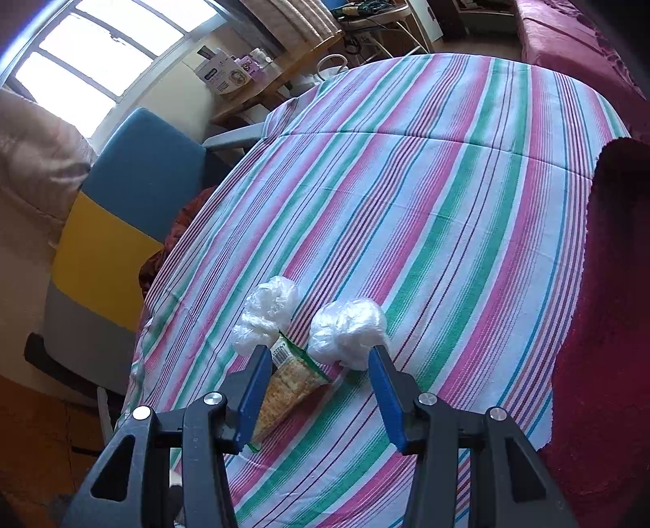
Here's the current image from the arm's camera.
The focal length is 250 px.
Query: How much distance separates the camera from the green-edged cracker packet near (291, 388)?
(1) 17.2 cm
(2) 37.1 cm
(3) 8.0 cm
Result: 1
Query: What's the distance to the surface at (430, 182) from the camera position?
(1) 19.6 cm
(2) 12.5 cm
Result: 1
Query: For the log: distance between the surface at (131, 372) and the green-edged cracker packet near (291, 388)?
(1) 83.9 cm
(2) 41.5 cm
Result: 2
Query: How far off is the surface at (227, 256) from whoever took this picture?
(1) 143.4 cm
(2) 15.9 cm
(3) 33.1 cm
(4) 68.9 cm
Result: 3
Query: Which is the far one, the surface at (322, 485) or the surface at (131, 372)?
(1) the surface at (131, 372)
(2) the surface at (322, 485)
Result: 1
